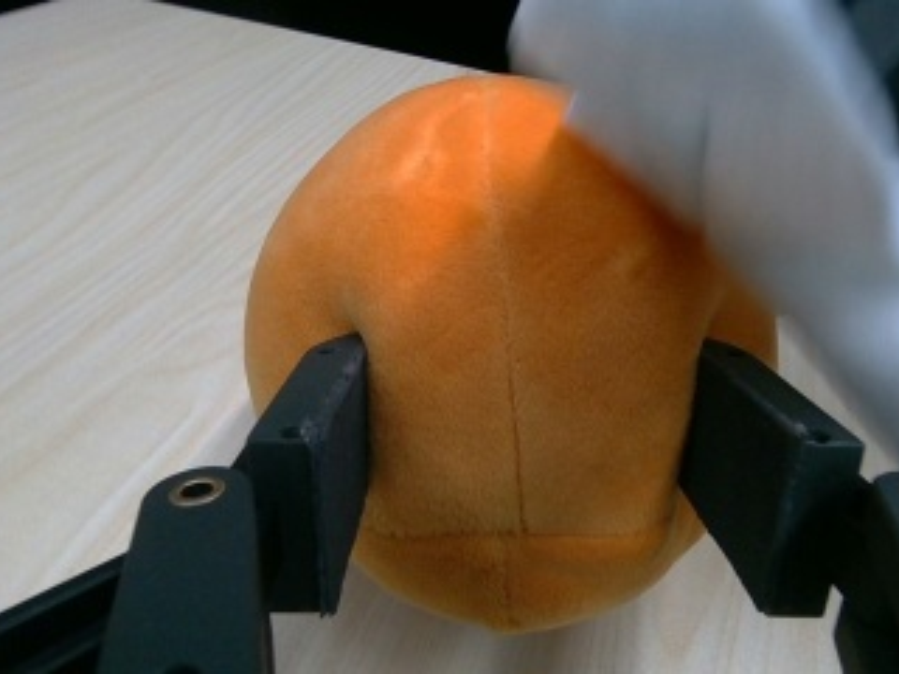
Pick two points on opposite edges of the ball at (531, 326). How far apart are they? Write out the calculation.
Actual size ≈ 5.9 cm
Endpoints: (371, 484), (656, 205)
Size in the image = √((656 − 371)² + (484 − 205)²) = 399 px
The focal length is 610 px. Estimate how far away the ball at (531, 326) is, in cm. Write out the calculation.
Distance from the camera = focal length × actual size / size in the image = 610 × 5.9 / 399 = 9.0 cm
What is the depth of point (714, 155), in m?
0.09
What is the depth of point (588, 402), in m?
0.09
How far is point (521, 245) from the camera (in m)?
0.09
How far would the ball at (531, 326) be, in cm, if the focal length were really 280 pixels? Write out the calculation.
Distance from the camera = focal length × actual size / size in the image = 280 × 5.9 / 399 = 4.1 cm
